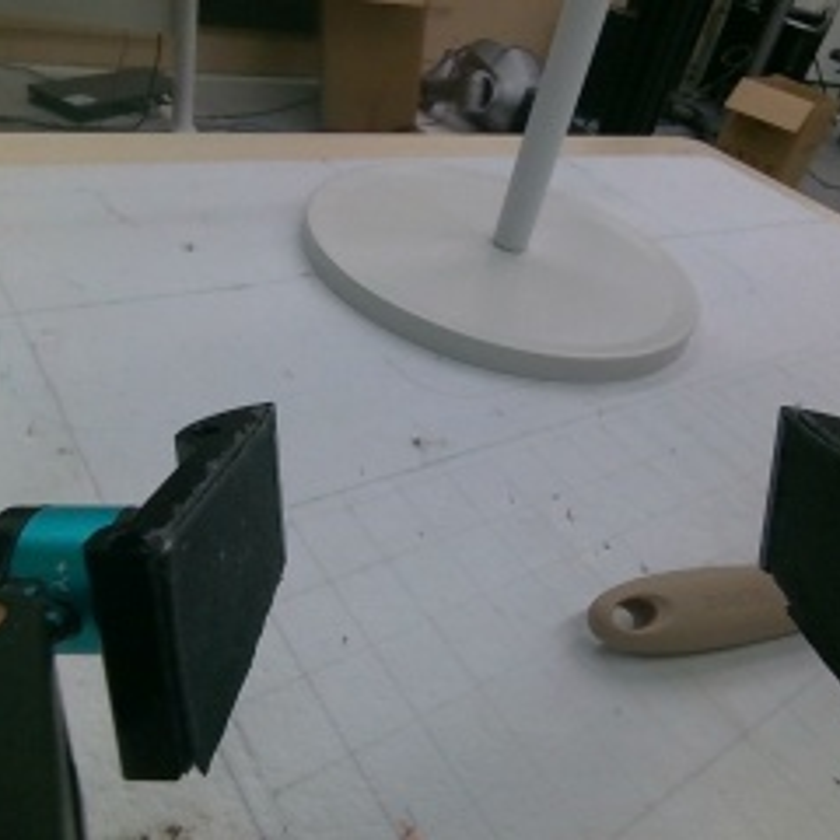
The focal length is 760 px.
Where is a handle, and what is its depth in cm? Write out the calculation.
Position in the image: (694, 610)
Edges: (685, 573), (696, 653)
Size in pixels = sqrt((696 - 685)^2 + (653 - 573)^2) = 81 px
Physical size: about 2.3 cm
Distance = focal length * physical size / size in pixels = 760 * 2.3 / 81 = 21.6 cm
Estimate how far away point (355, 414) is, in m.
0.281
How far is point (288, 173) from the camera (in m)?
0.437
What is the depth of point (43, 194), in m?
0.355
